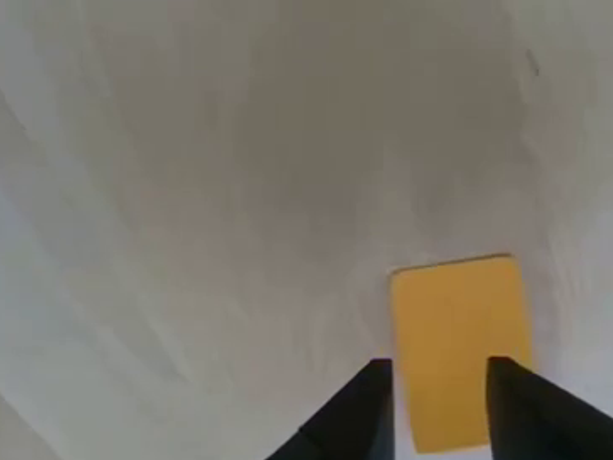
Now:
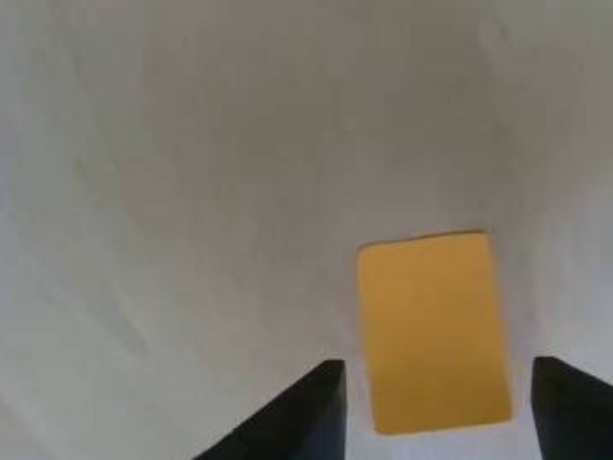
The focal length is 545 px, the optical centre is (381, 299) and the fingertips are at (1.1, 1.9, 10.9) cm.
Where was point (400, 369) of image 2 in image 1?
[439, 392]
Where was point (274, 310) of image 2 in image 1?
[308, 337]
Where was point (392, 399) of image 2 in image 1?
[427, 420]
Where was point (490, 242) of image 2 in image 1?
[517, 265]
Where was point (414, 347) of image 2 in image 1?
[451, 370]
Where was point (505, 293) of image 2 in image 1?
[529, 313]
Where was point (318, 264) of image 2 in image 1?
[350, 292]
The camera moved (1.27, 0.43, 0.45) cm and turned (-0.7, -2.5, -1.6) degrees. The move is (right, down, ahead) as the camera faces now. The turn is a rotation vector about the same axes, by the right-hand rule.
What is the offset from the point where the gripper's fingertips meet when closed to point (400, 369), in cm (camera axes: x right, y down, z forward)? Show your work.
Match in image 1: (439, 392)
Lens distortion: small
With the camera's turn undone = (439, 392) rotated by (0.7, 2.5, 1.6) degrees = (460, 388)
Shift in x = 460 - 400 = 60 px
Pixels from centre = 460 - 381 = 79 px
Depth = (focal length * move right - pixels from centre * move ahead) / shift = (545 * 1.27 - 79 * 0.45) / 60 = (692.15 - 35.55) / 60 = 656.6 / 60 = 10.9 cm
Right of the camera = (x - centre x) * depth / focal length = (400 - 381) * 10.9 / 545 = 0.4 cm
Down from the camera = (y - centre y) * depth / focal length = (369 - 299) * 10.9 / 545 = 1.4 cm
Offset = (right, down, depth) - fingertips = (0.4, 1.4, 10.9) - (1.1, 1.9, 10.9) = (-0.7, -0.5, 0.0) cm
If I closed now, would that point be between the fingertips? yes
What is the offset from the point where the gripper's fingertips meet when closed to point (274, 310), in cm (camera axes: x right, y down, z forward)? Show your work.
Match in image 1: (308, 337)
Lens distortion: small
With the camera's turn undone = (308, 337) rotated by (0.7, 2.5, 1.6) degrees = (331, 328)
Shift in x = 331 - 274 = 57 px
Pixels from centre = 331 - 381 = -50 px
Depth = (focal length * move right - pixels from centre * move ahead) / shift = (545 * 1.27 - (-50) * 0.45) / 57 = (692.15 - (-22.5)) / 57 = 714.65 / 57 = 12.5 cm
Right of the camera = (x - centre x) * depth / focal length = (274 - 381) * 12.5 / 545 = -2.5 cm
Down from the camera = (y - centre y) * depth / focal length = (310 - 299) * 12.5 / 545 = 0.3 cm
Offset = (right, down, depth) - fingertips = (-2.5, 0.3, 12.5) - (1.1, 1.9, 10.9) = (-3.6, -1.6, 1.6) cm
If I closed now, would that point be between the fingertips? no
